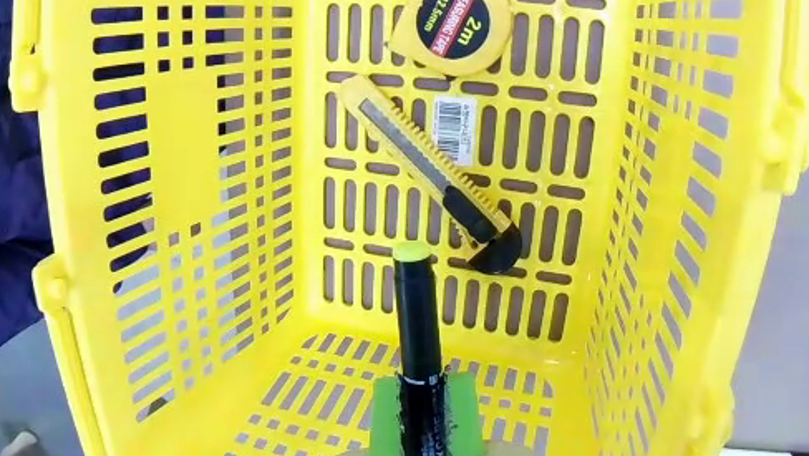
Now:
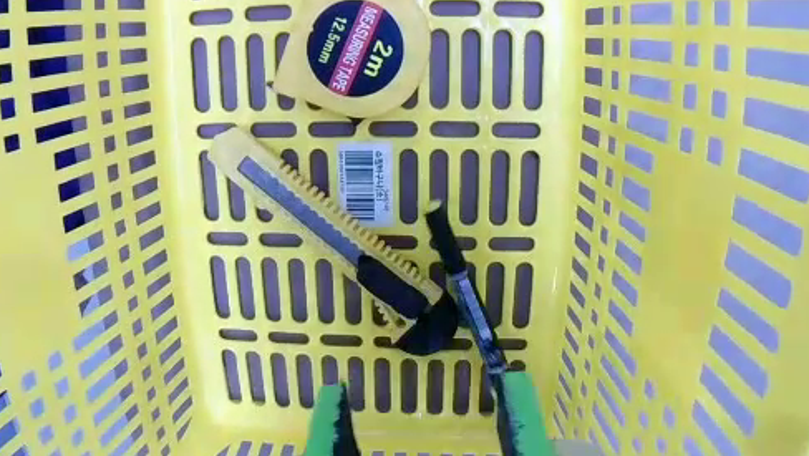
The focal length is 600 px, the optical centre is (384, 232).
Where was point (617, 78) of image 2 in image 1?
[648, 60]
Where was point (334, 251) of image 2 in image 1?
[425, 180]
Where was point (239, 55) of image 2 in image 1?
[364, 19]
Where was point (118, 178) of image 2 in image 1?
[262, 103]
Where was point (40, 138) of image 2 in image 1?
[208, 63]
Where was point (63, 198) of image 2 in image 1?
[220, 109]
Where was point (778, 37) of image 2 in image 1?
[722, 25]
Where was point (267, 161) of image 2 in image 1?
[381, 103]
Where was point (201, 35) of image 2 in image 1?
[336, 1]
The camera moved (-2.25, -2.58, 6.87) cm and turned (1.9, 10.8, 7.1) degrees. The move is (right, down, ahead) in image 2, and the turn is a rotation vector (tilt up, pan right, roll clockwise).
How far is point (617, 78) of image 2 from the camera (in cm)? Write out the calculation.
Same point in image 1: (648, 60)
Lens distortion: too large to triangulate
Depth ≈ 20.4 cm
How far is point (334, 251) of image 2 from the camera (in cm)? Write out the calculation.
Same point in image 1: (425, 180)
Lens distortion: small
Corrected for the turn = (425, 180) rotated by (-1.9, -10.8, -7.1) degrees = (306, 202)
Disparity in y = 202 − 251 = -49 px
Pixels from centre = 202 − 232 = -30 px
Depth = (focal length × move down − pixels from centre × move ahead) ÷ disparity = (600 × (-2.58) − (-30) × 6.87) ÷ (-49) = (-1548 − (-206.1)) ÷ (-49) = -1341.9 ÷ (-49) = 27.4 cm
